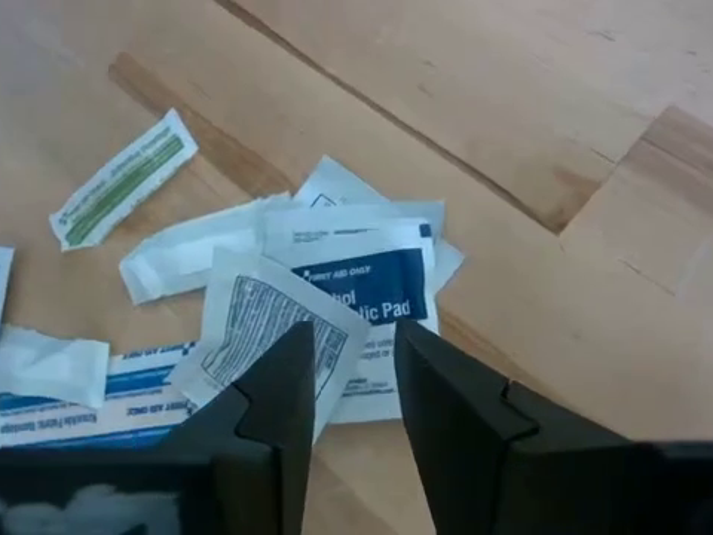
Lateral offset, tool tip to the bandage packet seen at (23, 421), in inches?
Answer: 4 inches to the left.
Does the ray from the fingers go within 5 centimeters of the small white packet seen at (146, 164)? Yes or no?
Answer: No.
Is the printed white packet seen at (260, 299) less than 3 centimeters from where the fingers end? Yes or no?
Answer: No.
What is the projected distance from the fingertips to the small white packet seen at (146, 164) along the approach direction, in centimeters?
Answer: 7 centimeters.
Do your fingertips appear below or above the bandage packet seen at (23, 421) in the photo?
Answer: Above.
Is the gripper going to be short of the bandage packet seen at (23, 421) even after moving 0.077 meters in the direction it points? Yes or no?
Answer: No.
